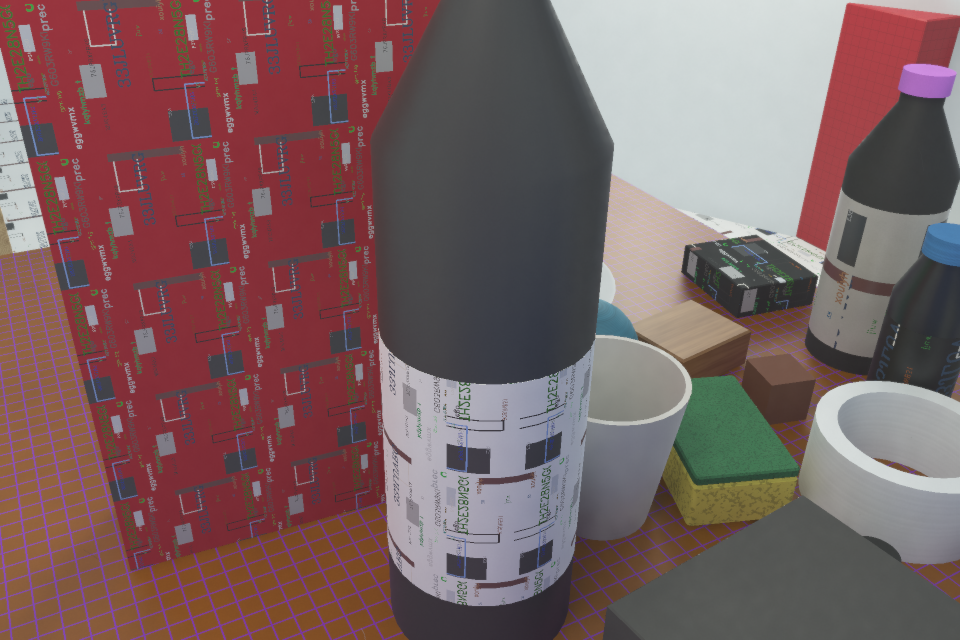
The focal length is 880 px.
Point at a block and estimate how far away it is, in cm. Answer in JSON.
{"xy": [696, 338], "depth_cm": 59.7}
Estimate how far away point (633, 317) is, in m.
0.678
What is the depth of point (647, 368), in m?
0.482
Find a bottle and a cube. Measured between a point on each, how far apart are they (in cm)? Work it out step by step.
Bottle: pixel (924, 318), depth ≈ 50.2 cm
Cube: pixel (779, 387), depth ≈ 54.8 cm
Gap in the image plane ≈ 7.9 cm
Depth gap = 54.8 − 50.2 = 4.6 cm
Distance = √(gap in the image plane² + depth gap²) = √(7.9² + 4.6²) = 9.1 cm
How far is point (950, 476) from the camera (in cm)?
50.7
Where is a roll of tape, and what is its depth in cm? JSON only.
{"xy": [877, 488], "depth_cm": 44.9}
